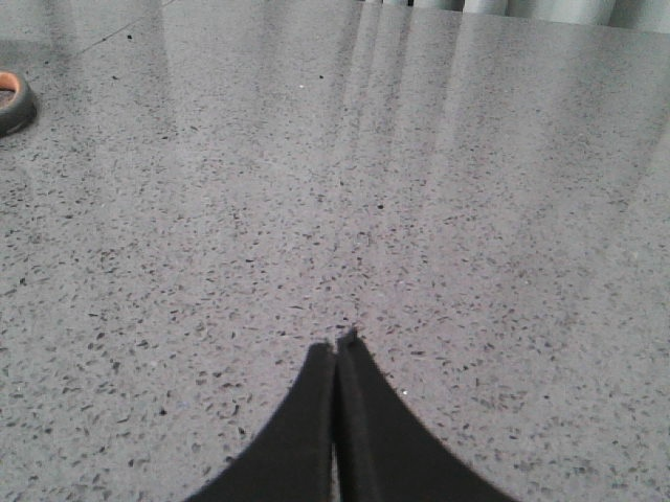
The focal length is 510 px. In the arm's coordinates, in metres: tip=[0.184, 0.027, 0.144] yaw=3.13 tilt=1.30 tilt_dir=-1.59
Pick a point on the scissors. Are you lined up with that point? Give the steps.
Scissors: at (13, 99)
Spot straight below the gripper: (337, 474)
Offset right in the image ≈ -0.179 m
Offset up in the image ≈ 0.207 m
Image right, in the arm's axes = (cos(yaw), sin(yaw)) = (cos(3.13), sin(3.13)) = (-1.000, 0.012)
Image up, in the arm's axes = (-sin(yaw), cos(yaw)) = (-0.012, -1.000)
Move = offset right × image right + offset up × image up = -0.179 × (-1.000, 0.012) + 0.207 × (-0.012, -1.000) = (0.177, -0.209) m
New position = tip + move = (0.184, 0.027) + (0.177, -0.209) = (0.361, -0.182) m
Distance to move = √(0.177² + (-0.209)²) = 0.274 m
Lined up (within 0.02 m)? 0.274 ≥ 0.02, so no
